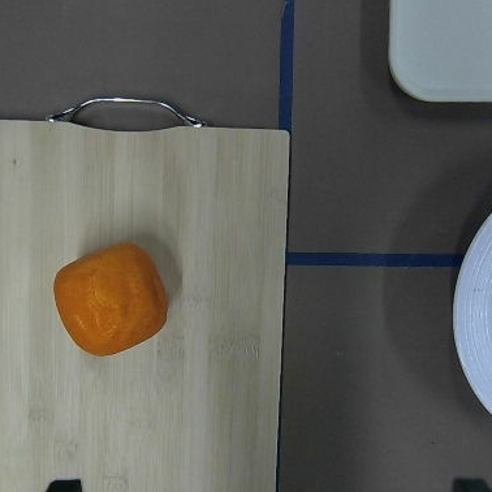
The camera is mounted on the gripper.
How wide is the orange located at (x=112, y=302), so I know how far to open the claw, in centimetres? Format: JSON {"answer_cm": 6.9}
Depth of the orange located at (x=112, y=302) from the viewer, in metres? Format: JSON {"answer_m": 0.382}
